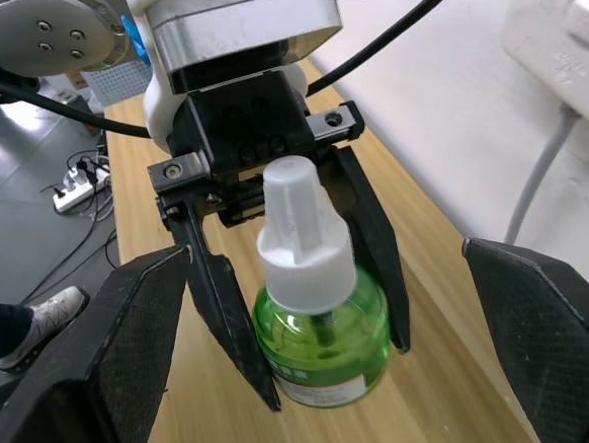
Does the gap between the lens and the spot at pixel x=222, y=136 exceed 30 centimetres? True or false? False
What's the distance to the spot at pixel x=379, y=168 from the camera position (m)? Around 0.403 metres
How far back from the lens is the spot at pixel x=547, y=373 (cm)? Around 6.8 centimetres
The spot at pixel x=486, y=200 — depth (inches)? Around 13.2 inches
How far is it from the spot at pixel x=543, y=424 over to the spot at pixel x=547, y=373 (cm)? Around 1.0 centimetres
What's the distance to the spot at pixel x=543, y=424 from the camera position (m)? Around 0.070 metres
